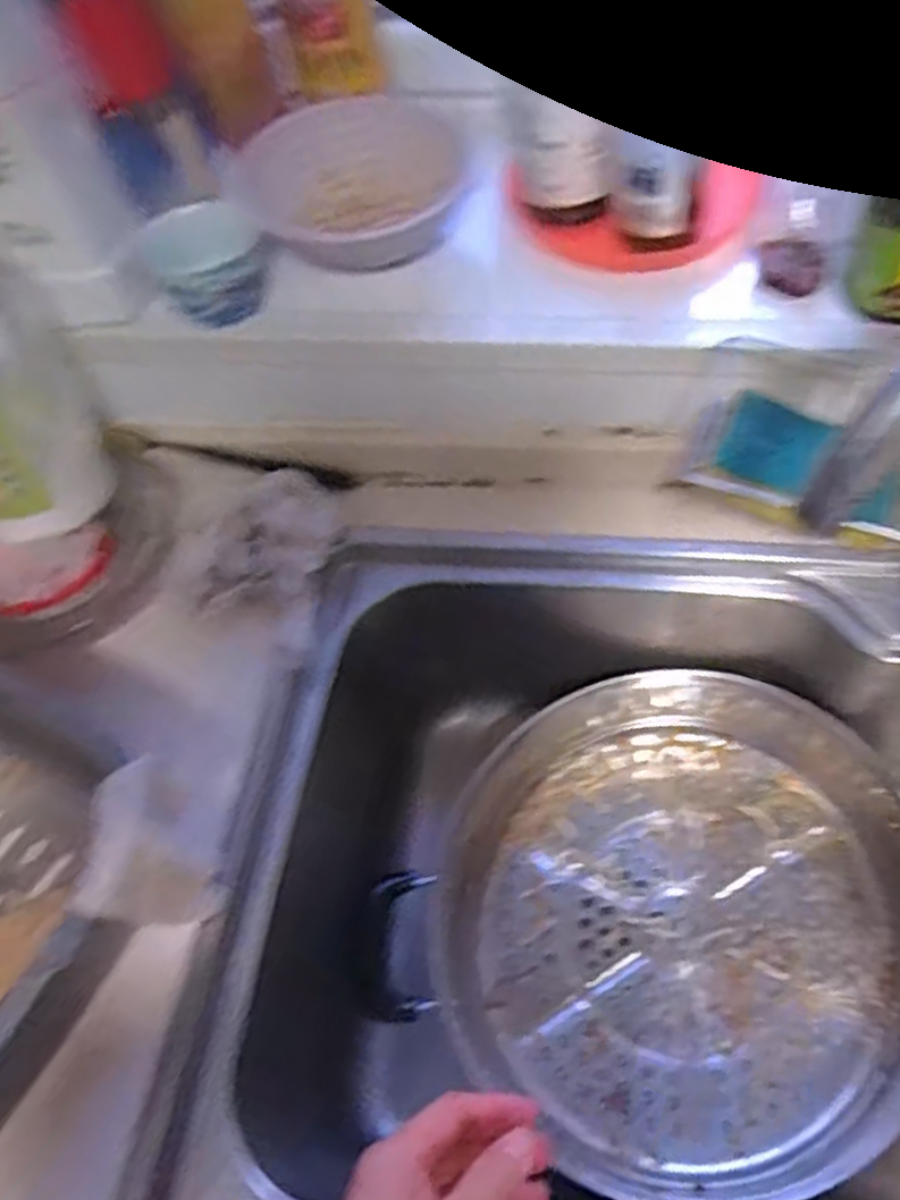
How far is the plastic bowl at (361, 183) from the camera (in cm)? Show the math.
Opposite edges: (225, 183), (466, 183)
True span ~ 17.1 cm
Apparent span = 466 - 225 = 241 px
Focal length ~ 860 px
Distance = focal length * true span / apparent span = 860 * 17.1 / 241 = 61.0 cm
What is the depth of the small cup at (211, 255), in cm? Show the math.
Opposite edges: (136, 263), (269, 263)
True span ~ 8.9 cm
Apparent span = 269 - 136 = 133 px
Distance = focal length * true span / apparent span = 860 * 8.9 / 133 = 57.5 cm
